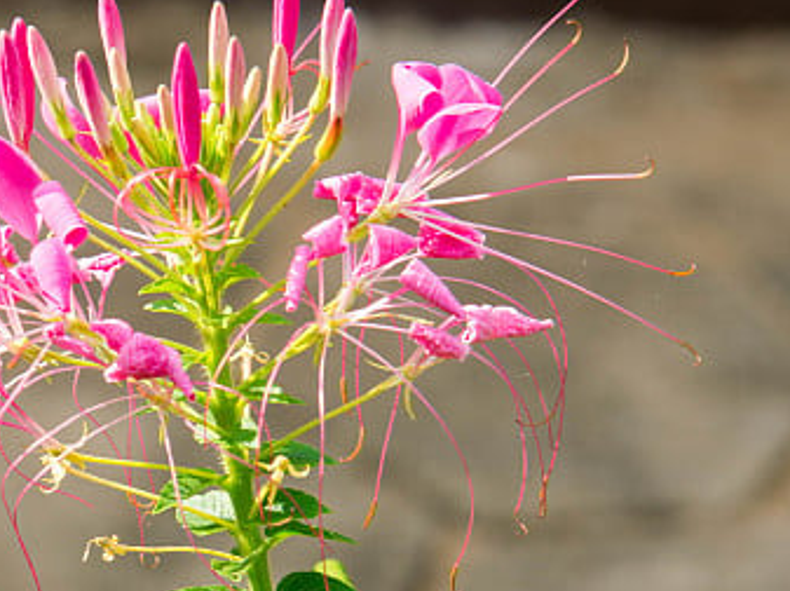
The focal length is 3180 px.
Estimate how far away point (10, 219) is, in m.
0.541
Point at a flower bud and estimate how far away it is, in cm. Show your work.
Location: (17, 83)
Endpoints: (15, 22), (22, 148)
Span in pixels = √((22 - 15)² + (148 - 22)²) = 126 px
Actual span ≈ 2.2 cm
Depth = focal length × actual span / span in pixels = 3180 × 2.2 / 126 = 55.5 cm
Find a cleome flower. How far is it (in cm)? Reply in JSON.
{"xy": [179, 249], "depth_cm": 55.3}
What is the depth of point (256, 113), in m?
0.575
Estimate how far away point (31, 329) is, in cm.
55.8
